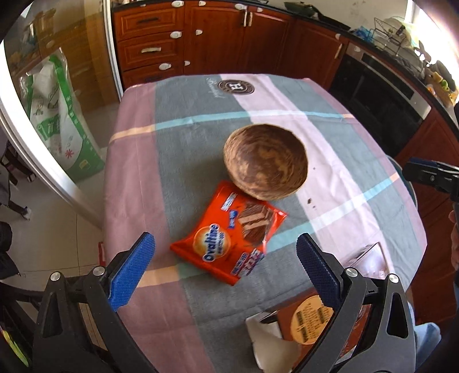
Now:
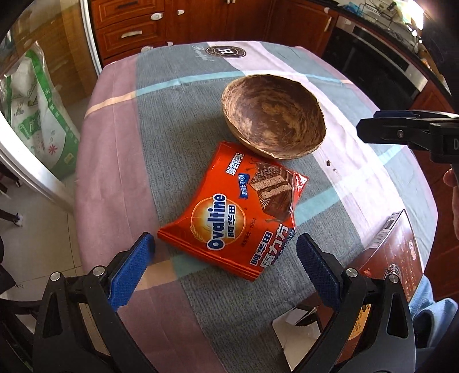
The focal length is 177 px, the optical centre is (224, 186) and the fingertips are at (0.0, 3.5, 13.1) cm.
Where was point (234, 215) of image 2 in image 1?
[223, 239]
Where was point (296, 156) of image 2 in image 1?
[278, 197]
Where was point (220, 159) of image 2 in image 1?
[218, 197]
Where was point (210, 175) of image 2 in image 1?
[210, 209]
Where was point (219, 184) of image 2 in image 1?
[216, 217]
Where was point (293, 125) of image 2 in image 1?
[282, 168]
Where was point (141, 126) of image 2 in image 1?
[159, 160]
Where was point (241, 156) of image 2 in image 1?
[234, 196]
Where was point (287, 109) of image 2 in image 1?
[279, 153]
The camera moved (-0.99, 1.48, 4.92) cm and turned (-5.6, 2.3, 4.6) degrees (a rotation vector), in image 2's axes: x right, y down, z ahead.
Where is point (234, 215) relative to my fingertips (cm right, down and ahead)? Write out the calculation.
In image 1: (223, 239)
Lens distortion: too large to triangulate
Depth by eye ≈ 10.1 cm
Right of the camera = (x − centre x) × depth / focal length = (234 − 224) × 10.1 / 177 = 0.6 cm
Down from the camera = (y − centre y) × depth / focal length = (215 − 186) × 10.1 / 177 = 1.7 cm
Offset = (right, down, depth) − fingertips = (0.6, 1.7, 10.1) − (0.0, 3.5, 13.1) = (0.6, -1.8, -3.0) cm
Between the fingers? no
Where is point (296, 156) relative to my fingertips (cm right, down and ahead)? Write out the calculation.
In image 1: (278, 197)
Lens distortion: too large to triangulate
Depth by eye ≈ 13.4 cm
Right of the camera ≈ 5.9 cm
Down from the camera ≈ -2.4 cm
Offset = (right, down, depth) − fingertips = (5.9, -2.4, 13.4) − (0.0, 3.5, 13.1) = (5.9, -5.9, 0.3) cm
Between the fingers? no
